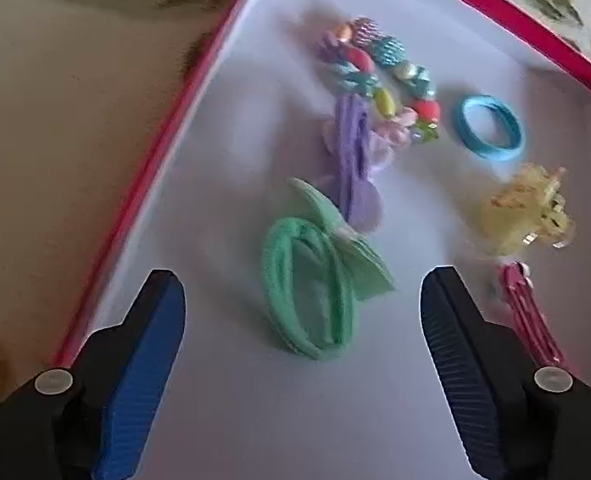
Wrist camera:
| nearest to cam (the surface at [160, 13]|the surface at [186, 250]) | surface at [186, 250] |
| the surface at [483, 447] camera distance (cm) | 7.9 |
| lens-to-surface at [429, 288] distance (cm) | 11.8 |
